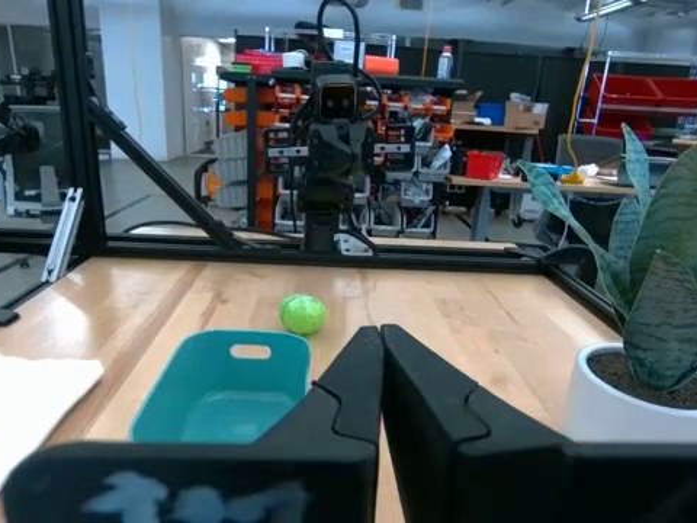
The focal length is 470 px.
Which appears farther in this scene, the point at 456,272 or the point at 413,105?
the point at 413,105

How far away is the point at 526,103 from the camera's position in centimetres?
358.4

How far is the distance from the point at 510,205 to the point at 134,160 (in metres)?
3.42

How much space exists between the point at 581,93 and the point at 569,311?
3.66 metres

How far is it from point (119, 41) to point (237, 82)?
2728 millimetres

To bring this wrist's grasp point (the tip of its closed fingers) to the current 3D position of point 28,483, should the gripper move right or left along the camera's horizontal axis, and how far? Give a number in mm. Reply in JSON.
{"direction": "left", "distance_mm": 31}

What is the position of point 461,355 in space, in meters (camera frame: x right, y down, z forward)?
(0.115, 0.096, 0.488)

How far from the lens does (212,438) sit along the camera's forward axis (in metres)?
0.34

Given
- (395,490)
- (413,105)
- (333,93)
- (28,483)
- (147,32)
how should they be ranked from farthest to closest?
(147,32) → (413,105) → (333,93) → (395,490) → (28,483)

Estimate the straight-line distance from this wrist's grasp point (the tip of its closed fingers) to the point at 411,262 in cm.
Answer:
62.5

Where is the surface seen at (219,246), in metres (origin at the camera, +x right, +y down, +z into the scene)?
(-0.199, -0.024, 0.724)

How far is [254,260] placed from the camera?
28.08 inches

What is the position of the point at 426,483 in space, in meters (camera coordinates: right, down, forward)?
(0.011, 0.033, 0.070)

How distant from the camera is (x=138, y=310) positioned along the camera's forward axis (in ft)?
1.77

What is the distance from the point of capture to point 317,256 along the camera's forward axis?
2.357 ft

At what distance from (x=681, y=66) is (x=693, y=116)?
507 millimetres

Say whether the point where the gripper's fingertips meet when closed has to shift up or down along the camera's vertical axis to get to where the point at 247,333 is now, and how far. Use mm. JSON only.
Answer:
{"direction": "down", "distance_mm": 40}

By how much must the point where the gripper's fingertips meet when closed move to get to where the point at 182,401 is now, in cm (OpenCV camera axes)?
(-12.9, 8.3, 22.9)

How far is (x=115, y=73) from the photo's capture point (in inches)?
178.52

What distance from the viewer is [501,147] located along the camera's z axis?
366.0cm

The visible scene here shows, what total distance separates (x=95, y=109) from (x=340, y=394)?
0.72 meters

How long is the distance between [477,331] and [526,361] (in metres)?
0.07

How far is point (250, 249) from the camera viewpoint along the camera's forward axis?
71.6cm

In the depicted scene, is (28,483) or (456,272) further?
(456,272)

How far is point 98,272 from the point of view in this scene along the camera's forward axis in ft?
2.09

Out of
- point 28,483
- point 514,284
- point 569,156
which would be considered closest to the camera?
point 28,483

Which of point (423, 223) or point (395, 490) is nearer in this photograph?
point (395, 490)
